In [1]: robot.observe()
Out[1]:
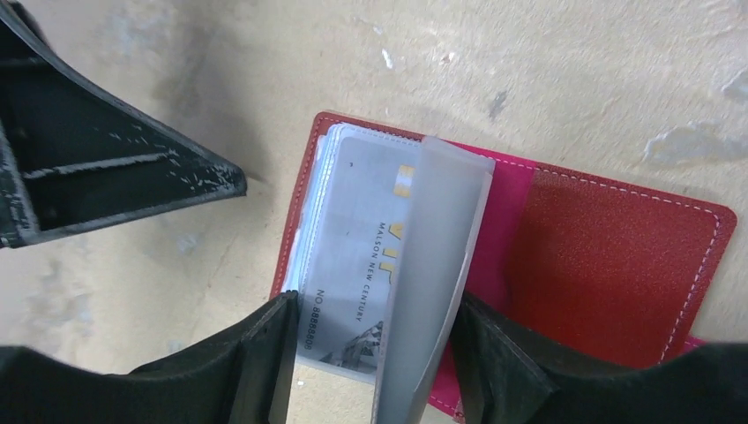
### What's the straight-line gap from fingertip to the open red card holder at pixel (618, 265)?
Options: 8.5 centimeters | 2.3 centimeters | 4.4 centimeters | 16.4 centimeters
8.5 centimeters

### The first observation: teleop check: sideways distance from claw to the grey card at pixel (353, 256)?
left by 0.8 centimeters

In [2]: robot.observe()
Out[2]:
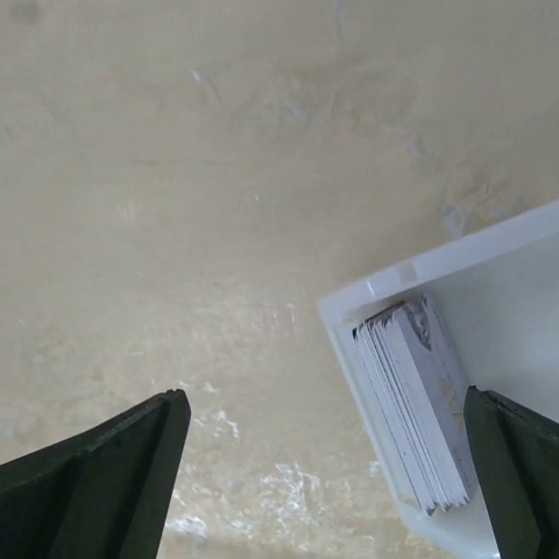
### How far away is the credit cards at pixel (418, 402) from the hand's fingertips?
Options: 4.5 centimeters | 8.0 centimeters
8.0 centimeters

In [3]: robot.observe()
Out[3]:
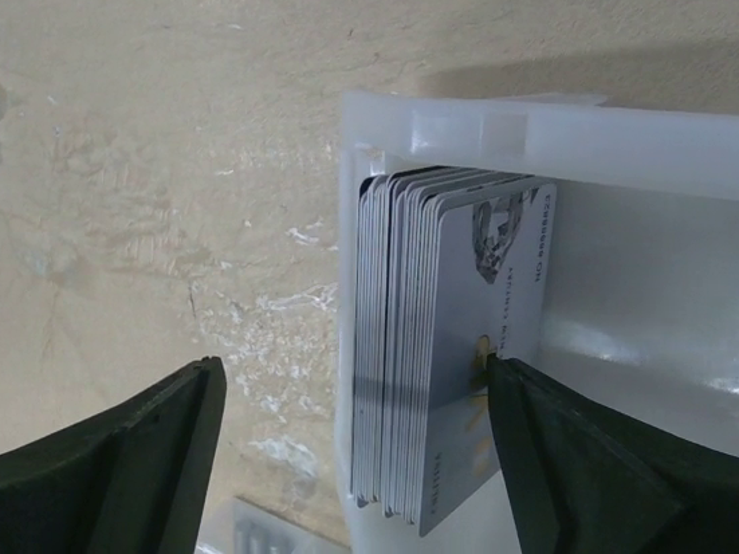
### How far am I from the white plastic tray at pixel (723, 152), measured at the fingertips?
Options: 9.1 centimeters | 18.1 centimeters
9.1 centimeters

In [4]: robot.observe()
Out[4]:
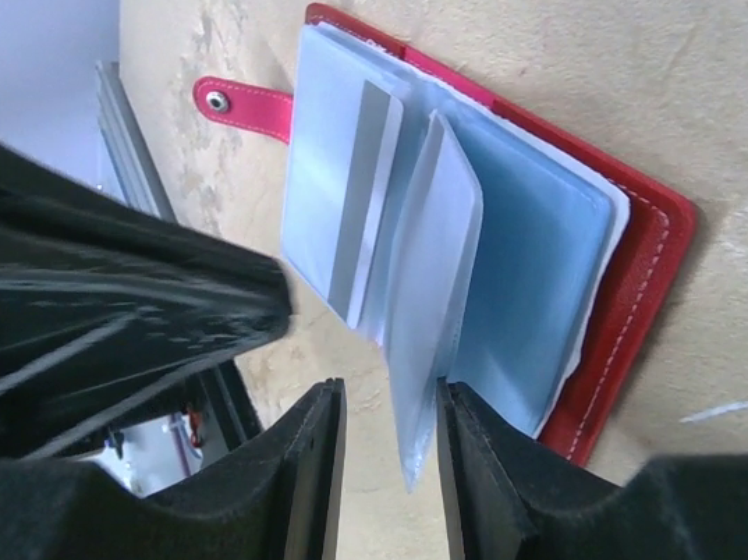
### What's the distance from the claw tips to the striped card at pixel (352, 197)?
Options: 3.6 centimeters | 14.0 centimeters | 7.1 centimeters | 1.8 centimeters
7.1 centimeters

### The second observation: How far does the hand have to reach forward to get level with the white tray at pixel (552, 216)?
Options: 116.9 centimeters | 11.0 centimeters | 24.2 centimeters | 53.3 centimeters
11.0 centimeters

